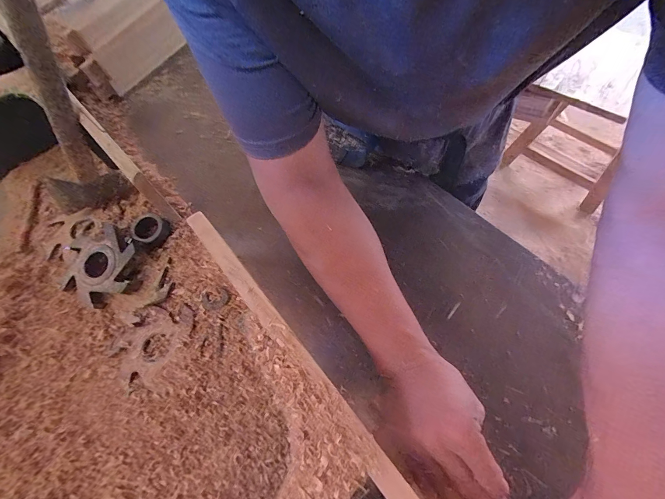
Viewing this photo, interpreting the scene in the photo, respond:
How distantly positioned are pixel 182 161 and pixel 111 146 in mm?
154

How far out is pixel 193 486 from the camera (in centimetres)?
34.3

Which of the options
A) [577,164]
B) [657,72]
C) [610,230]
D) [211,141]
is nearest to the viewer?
[657,72]

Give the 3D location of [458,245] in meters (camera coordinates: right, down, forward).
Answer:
(0.185, -0.006, 0.468)

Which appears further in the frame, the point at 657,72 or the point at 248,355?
the point at 248,355

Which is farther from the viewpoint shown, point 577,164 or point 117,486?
point 577,164

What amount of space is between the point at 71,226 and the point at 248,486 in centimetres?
43.2

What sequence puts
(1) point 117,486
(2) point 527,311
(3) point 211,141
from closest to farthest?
1. (1) point 117,486
2. (2) point 527,311
3. (3) point 211,141

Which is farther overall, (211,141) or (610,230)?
(211,141)

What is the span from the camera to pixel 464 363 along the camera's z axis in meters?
0.39

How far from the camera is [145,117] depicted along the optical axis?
0.61 m

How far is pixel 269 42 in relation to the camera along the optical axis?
0.757 feet

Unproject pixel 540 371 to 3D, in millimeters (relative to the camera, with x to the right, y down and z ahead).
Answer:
(254, 149, 390)

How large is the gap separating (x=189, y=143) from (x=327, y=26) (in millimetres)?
435

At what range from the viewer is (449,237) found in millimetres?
475

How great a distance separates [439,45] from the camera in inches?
8.77

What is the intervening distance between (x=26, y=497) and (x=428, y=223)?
0.58 metres

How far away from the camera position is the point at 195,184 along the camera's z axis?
1.759 ft

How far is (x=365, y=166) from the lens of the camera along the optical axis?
53.3 cm

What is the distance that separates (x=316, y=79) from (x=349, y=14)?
6.1 centimetres

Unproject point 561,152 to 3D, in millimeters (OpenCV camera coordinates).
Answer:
(1133, -478, 1583)

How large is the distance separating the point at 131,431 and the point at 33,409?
0.408 ft

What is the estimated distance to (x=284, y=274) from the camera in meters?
0.46
